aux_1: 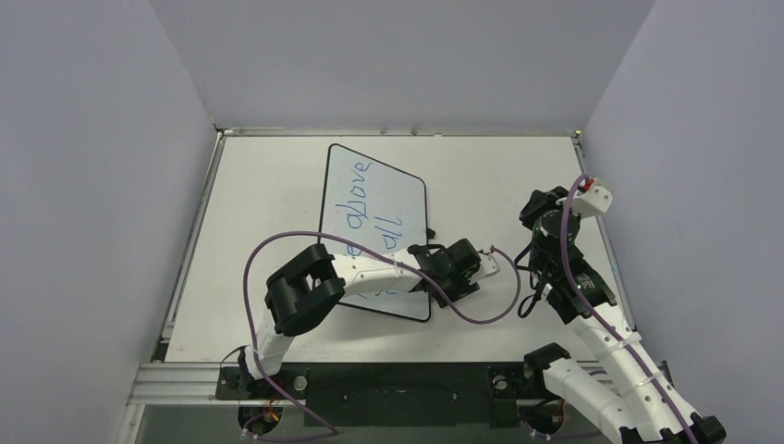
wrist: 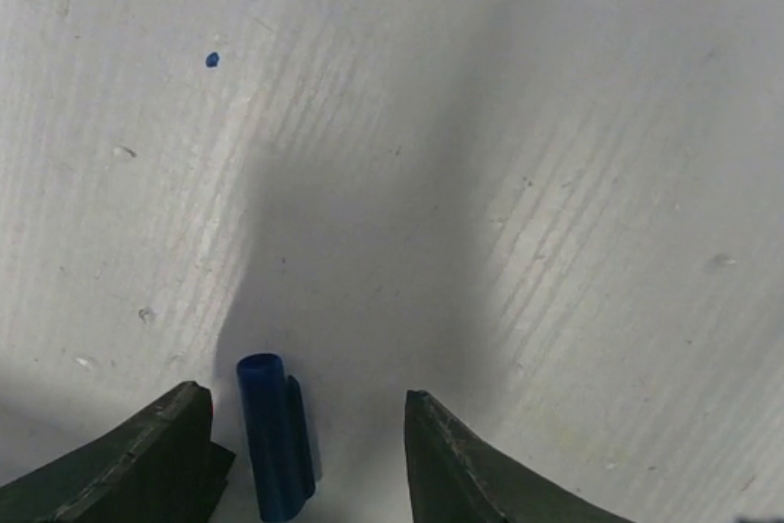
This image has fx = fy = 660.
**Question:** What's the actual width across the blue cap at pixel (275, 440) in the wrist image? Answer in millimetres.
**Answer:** 15 millimeters

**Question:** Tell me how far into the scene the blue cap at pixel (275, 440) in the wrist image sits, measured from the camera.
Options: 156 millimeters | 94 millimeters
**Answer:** 156 millimeters

